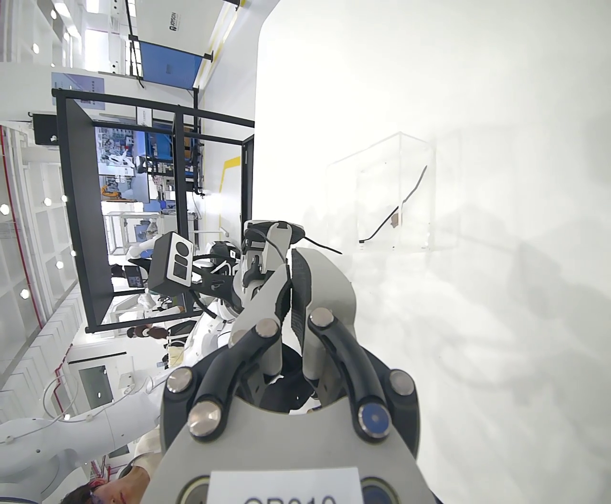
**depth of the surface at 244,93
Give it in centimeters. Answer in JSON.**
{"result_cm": 234.8}

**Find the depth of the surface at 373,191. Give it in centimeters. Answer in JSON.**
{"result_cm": 24.9}

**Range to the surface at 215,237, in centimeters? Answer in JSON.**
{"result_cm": 370.7}

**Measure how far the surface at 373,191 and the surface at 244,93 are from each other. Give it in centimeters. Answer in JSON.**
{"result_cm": 269.6}

